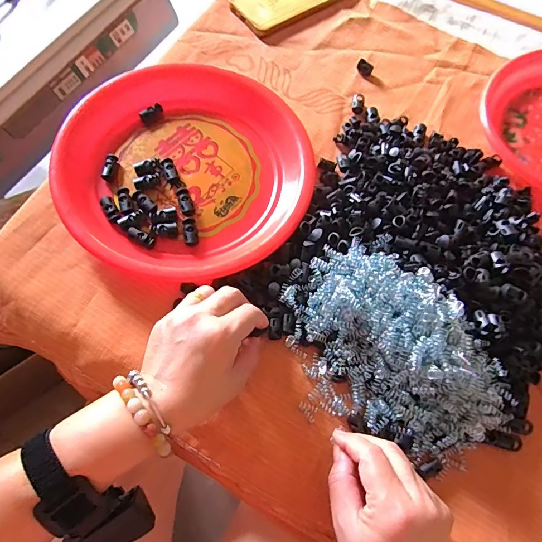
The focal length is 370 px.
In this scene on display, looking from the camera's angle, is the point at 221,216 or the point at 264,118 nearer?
the point at 221,216

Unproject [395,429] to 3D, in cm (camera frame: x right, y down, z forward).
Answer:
(10.6, 13.7, 31.2)

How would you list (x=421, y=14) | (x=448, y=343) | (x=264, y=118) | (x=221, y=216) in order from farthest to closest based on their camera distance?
(x=421, y=14), (x=264, y=118), (x=221, y=216), (x=448, y=343)

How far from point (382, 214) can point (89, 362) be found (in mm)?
308

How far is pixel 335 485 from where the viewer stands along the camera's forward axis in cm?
26.6

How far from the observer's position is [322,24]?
1.727 ft

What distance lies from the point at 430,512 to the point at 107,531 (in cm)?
23.0

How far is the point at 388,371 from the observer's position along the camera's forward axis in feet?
1.040

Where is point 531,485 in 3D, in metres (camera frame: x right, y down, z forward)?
(0.222, 0.185, 0.315)

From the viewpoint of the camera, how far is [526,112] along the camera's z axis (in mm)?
494

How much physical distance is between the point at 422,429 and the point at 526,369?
11.1 cm

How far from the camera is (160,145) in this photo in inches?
16.38

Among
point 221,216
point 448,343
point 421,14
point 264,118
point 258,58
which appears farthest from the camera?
point 421,14

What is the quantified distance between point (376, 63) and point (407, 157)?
168 mm

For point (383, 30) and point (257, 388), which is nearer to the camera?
point (257, 388)

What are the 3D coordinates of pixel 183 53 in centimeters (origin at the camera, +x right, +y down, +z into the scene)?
(-11.1, -26.6, 48.6)

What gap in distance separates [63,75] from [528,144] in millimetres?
626

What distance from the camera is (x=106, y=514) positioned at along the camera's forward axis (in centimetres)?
24.3

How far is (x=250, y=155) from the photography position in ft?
1.395

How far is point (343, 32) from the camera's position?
524 mm

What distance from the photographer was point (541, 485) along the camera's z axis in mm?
316

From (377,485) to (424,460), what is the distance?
0.293ft

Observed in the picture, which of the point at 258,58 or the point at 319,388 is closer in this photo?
the point at 319,388
